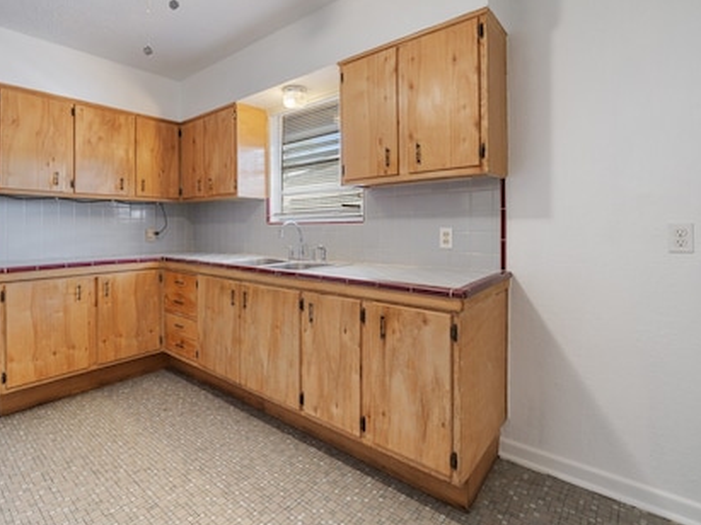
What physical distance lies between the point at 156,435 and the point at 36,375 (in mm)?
949

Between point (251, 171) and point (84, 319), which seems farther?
point (251, 171)

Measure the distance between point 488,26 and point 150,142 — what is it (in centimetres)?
278

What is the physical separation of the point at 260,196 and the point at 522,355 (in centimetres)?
215

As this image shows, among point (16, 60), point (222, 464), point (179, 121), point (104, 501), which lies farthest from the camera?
point (179, 121)

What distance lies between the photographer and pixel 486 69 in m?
1.86

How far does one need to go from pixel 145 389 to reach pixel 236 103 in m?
2.25

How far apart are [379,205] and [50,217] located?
102 inches

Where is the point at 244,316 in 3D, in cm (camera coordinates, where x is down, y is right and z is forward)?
(32, -67, 245)

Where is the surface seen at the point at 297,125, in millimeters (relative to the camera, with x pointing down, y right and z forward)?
(-1128, -452, 3184)

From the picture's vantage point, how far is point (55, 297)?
250 centimetres

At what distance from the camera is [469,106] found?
191 centimetres

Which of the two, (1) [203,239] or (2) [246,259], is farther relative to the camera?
(1) [203,239]

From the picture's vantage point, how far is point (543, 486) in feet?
6.79

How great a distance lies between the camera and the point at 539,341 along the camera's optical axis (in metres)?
2.17

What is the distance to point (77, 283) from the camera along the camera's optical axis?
8.54 ft

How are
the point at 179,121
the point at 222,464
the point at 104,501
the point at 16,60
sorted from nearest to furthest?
the point at 104,501, the point at 222,464, the point at 16,60, the point at 179,121

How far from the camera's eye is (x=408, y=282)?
6.02ft

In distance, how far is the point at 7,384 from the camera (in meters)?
2.32

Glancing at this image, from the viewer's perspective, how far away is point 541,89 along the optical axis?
6.75ft

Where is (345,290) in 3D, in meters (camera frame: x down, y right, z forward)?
(0.13, -0.04, 1.98)

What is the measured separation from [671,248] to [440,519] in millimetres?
1480

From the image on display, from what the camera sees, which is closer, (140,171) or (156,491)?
(156,491)
